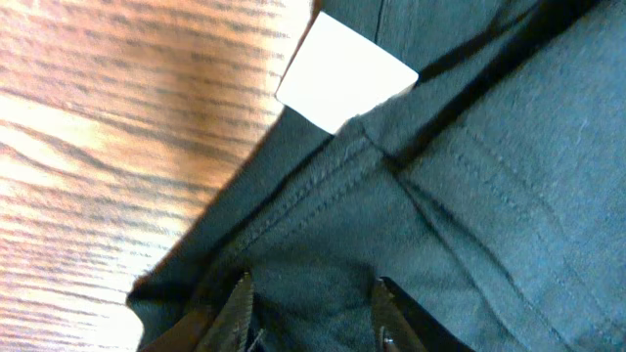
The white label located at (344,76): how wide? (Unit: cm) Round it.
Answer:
3 cm
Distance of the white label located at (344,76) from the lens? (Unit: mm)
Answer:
93 mm
